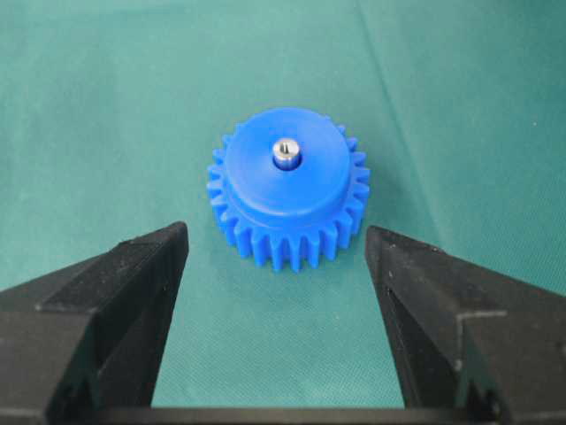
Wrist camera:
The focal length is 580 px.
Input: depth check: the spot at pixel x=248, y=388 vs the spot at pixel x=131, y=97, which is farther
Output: the spot at pixel x=131, y=97
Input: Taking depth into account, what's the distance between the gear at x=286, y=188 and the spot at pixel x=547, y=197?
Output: 14.4 cm
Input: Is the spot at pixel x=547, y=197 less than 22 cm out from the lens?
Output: no
